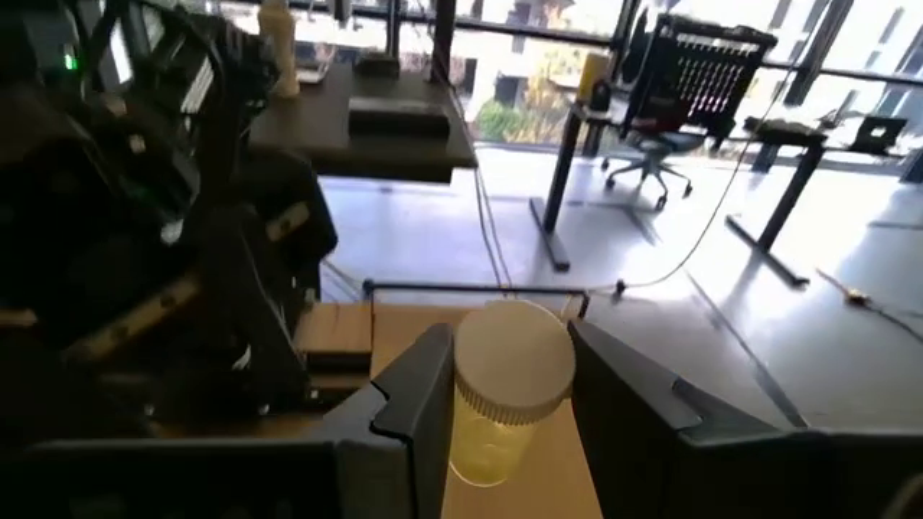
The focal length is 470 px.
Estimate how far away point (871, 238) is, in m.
3.15
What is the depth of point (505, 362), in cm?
9.2
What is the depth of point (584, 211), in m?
2.98
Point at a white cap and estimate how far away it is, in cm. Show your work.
Position in the image: (514, 346)
Endpoints: (514, 300), (514, 424)
Size in the image = 424 - 300 = 124 px
Physical size: about 2.5 cm
Distance = focal length * physical size / size in the image = 470 * 2.5 / 124 = 9.5 cm
